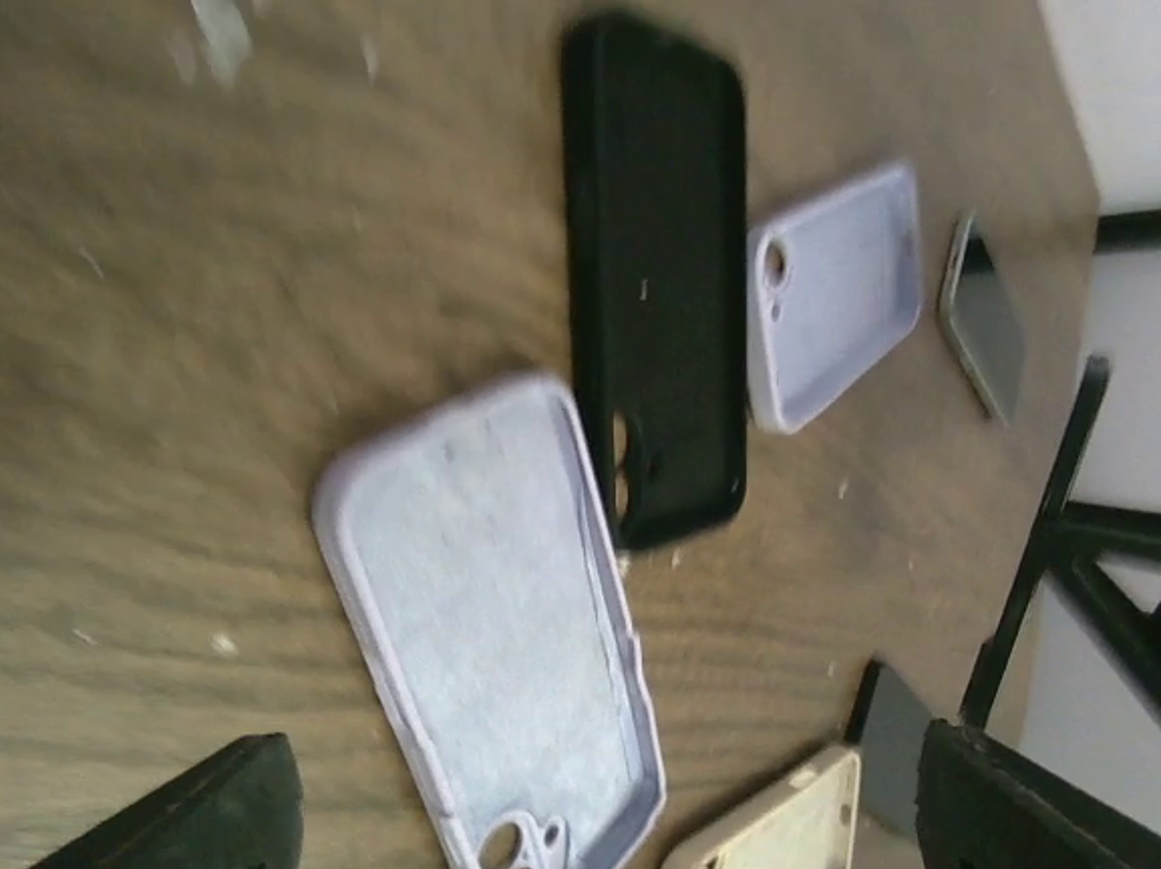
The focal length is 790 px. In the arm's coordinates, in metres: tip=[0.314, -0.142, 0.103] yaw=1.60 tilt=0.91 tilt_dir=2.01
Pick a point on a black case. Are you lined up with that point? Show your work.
Black case: at (654, 109)
Where the gripper would land, going straight down: (243, 630)
Error right in the image ~ 0.127 m
Error up in the image ~ 0.130 m
Image right, in the arm's axes = (cos(yaw), sin(yaw)) = (cos(1.60), sin(1.60)) = (-0.029, 1.000)
Image up, in the arm's axes = (-sin(yaw), cos(yaw)) = (-1.000, -0.029)
Move = error right * image right + error up * image up = 0.127 * (-0.029, 1.000) + 0.130 * (-1.000, -0.029) = (-0.134, 0.123) m
New position = tip + move = (0.314, -0.142) + (-0.134, 0.123) = (0.180, -0.019) m
Length of the move = sqrt((-0.134)**2 + 0.123**2) = 0.182 m
Lined up (within 0.02 m)? 0.182 >= 0.02, so no
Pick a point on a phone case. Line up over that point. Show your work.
Phone case: at (461, 532)
Where the gripper would land, going straight down: (243, 630)
Error right in the image ~ 0.053 m
Error up in the image ~ 0.013 m
Image right, in the arm's axes = (cos(yaw), sin(yaw)) = (cos(1.60), sin(1.60)) = (-0.029, 1.000)
Image up, in the arm's axes = (-sin(yaw), cos(yaw)) = (-1.000, -0.029)
Move = error right * image right + error up * image up = 0.053 * (-0.029, 1.000) + 0.013 * (-1.000, -0.029) = (-0.015, 0.053) m
New position = tip + move = (0.314, -0.142) + (-0.015, 0.053) = (0.299, -0.089) m
Length of the move = sqrt((-0.015)**2 + 0.053**2) = 0.055 m
Already lined up (within 0.02 m)? 0.055 >= 0.02, so no
